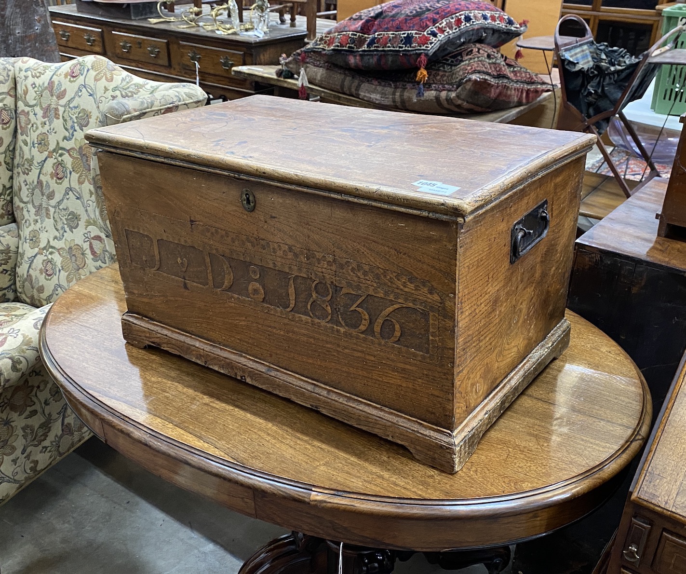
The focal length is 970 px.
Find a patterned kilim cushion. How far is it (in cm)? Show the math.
Location: (442, 87)
Endpoints: (287, 66), (551, 87)
Apparent size = √((551 - 287)² + (87 - 66)²) = 265 px
Actual size ≈ 78.2 cm
Distance = focal length · actual size / apparent size = 970 · 78.2 / 265 = 286.2 cm
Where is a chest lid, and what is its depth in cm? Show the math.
Location: (353, 150)
Endpoints: (89, 133), (586, 150)
Apparent size = √((586 - 89)² + (150 - 133)²) = 497 px
Actual size ≈ 79.4 cm
Distance = focal length · actual size / apparent size = 970 · 79.4 / 497 = 155.0 cm
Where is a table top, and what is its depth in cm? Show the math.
Location: (348, 459)
Endpoints: (68, 397), (619, 476)
Apparent size = √((619 - 68)² + (476 - 397)²) = 557 px
Actual size ≈ 87.4 cm
Distance = focal length · actual size / apparent size = 970 · 87.4 / 557 = 152.2 cm
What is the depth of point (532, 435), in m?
1.531
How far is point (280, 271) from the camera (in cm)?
153.0
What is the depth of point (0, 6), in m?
3.370
